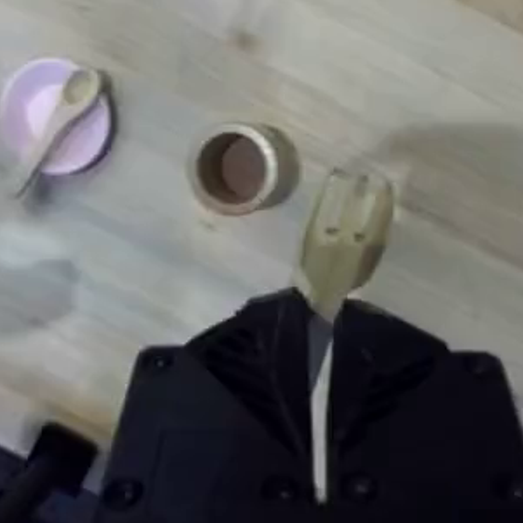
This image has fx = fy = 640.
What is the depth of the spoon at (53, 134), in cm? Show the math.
Physical size ~ 10.4 cm
Edges: (17, 196), (93, 70)
Size in the image = sqrt((93 - 17)**2 + (196 - 70)**2) = 147 px
Depth = focal length * physical size / size in the image = 640 * 10.4 / 147 = 45.3 cm
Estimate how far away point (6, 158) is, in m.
0.464
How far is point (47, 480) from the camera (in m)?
0.462
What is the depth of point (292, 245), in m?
0.455
